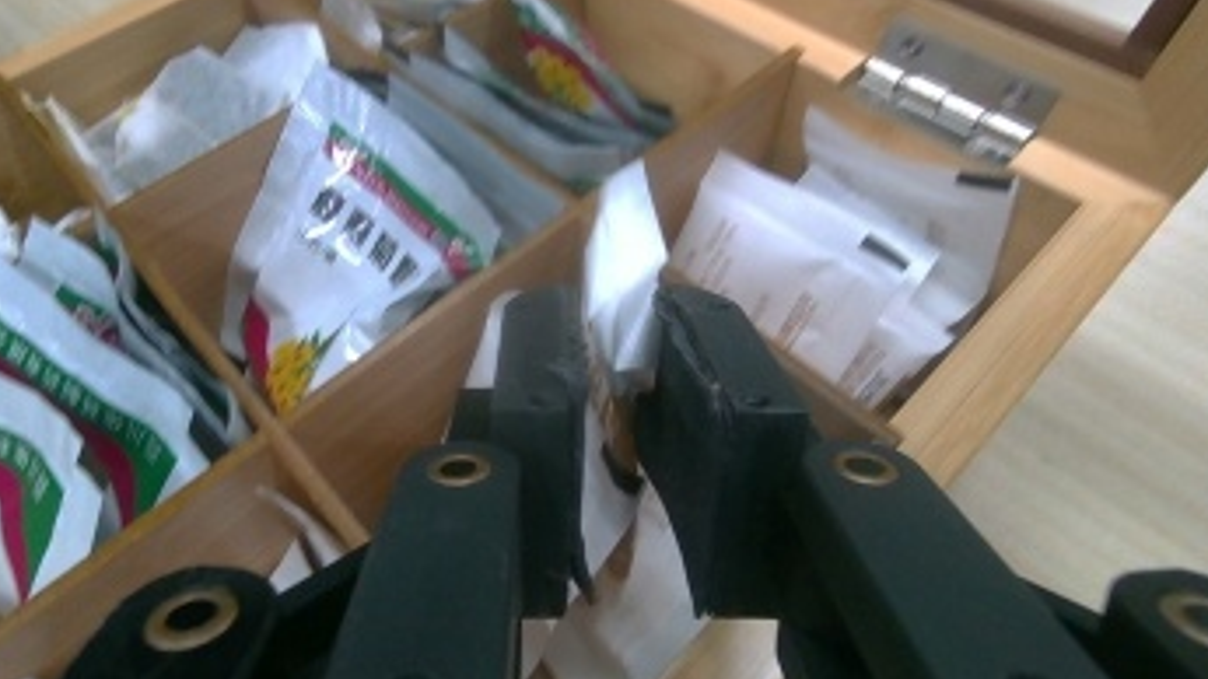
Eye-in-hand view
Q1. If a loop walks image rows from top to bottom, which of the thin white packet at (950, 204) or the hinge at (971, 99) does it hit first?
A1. the hinge

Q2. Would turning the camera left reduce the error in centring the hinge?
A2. no

